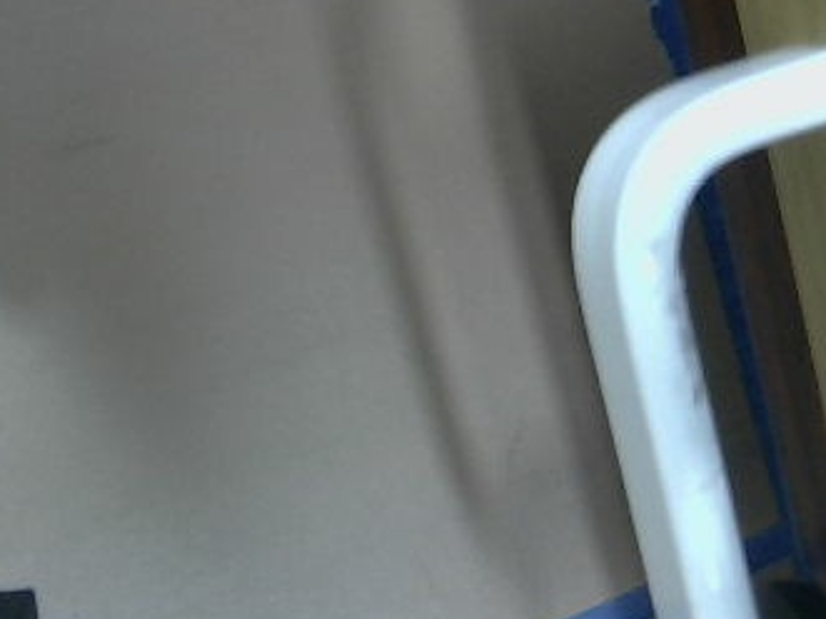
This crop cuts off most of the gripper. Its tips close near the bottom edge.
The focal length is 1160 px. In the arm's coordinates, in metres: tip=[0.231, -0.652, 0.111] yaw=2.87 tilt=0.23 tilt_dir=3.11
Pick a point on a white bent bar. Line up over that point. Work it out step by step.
White bent bar: pixel (724, 113)
Spot straight below the gripper: (244, 411)
Error right in the picture ≈ 0.046 m
Error up in the picture ≈ 0.068 m
Picture right, in the arm's axes = (cos(yaw), sin(yaw)) = (cos(2.87), sin(2.87)) = (-0.963, 0.268)
Picture up, in the arm's axes = (-sin(yaw), cos(yaw)) = (-0.268, -0.963)
Move = error right × picture right + error up × picture up = 0.046 × (-0.963, 0.268) + 0.068 × (-0.268, -0.963) = (-0.063, -0.053) m
Target = tip + move = (0.231, -0.652) + (-0.063, -0.053) = (0.168, -0.705) m
Length of the move = √((-0.063)² + (-0.053)²) = 0.082 m
Lined up before moving (within 0.02 m)? 0.082 ≥ 0.02, so no
